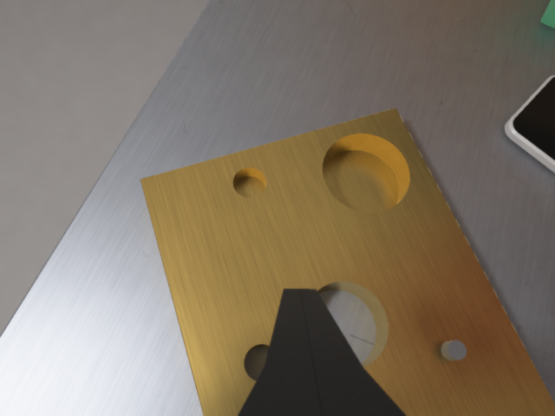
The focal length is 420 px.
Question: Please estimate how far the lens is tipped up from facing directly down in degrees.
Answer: 22 degrees

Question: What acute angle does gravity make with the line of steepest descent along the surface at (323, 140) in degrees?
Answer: 90 degrees

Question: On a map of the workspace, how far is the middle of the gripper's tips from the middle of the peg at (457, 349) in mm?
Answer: 88 mm

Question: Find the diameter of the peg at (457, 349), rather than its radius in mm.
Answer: 9 mm

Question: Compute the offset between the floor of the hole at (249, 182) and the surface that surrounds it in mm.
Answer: 12 mm

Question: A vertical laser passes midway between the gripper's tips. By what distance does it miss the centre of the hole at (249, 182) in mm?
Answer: 88 mm

